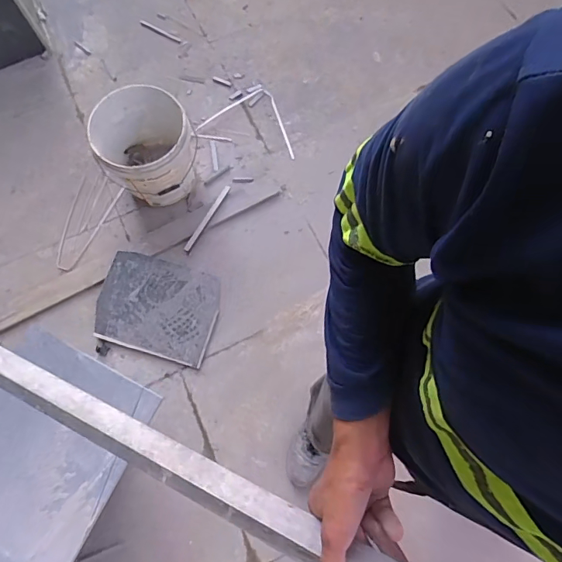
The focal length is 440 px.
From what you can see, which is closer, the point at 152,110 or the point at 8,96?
the point at 152,110

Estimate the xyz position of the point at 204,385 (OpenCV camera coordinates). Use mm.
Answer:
(-255, 343, 1474)

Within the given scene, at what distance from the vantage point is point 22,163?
1.707m

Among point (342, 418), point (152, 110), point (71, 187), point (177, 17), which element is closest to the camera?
point (342, 418)

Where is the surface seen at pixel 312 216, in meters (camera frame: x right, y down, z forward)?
(0.117, -0.241, 1.644)

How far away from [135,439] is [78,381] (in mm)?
677

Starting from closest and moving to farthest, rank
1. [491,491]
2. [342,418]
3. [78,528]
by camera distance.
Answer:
[491,491], [342,418], [78,528]

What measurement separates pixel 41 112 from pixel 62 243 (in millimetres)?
569

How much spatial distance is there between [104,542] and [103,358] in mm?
541

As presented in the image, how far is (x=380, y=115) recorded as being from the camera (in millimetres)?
1813

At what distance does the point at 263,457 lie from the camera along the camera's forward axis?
4.586 ft

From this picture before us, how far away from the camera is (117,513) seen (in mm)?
1386

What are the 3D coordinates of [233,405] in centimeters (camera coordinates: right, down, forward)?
(-15.6, 40.4, 146.0)

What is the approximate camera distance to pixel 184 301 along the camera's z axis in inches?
60.44

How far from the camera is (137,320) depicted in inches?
59.46

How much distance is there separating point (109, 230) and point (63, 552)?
1028 millimetres

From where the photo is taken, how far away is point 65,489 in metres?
1.050

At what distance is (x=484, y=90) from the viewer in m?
0.172

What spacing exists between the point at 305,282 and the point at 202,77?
999 millimetres

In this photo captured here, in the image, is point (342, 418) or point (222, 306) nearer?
point (342, 418)

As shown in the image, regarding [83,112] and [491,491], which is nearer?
[491,491]

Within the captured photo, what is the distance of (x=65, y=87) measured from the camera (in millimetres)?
1859

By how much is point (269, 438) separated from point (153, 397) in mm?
467
